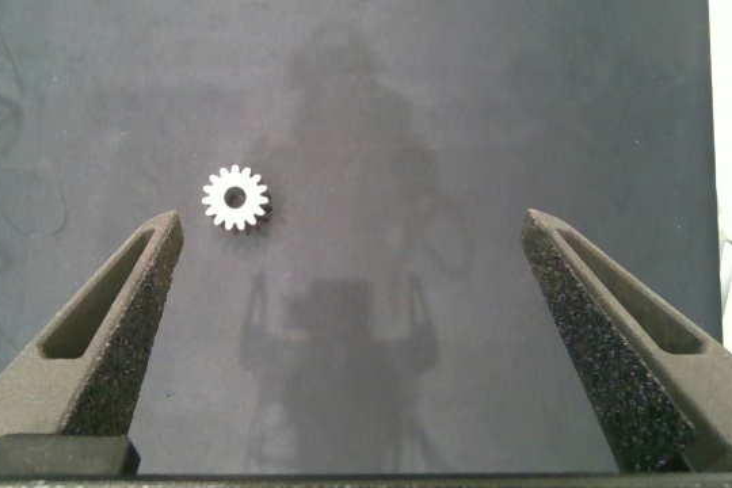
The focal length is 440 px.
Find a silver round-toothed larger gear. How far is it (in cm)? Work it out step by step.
Location: (237, 191)
Edge pixels: (208, 195), (269, 202)
Size in the image = sqrt((269 - 208)^2 + (202 - 195)^2) = 61 px
Actual size ≈ 3.9 cm
Distance from the camera = focal length * actual size / size in the image = 440 * 3.9 / 61 = 28.1 cm
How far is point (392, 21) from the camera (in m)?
0.32
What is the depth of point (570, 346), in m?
0.10
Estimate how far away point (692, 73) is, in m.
0.31
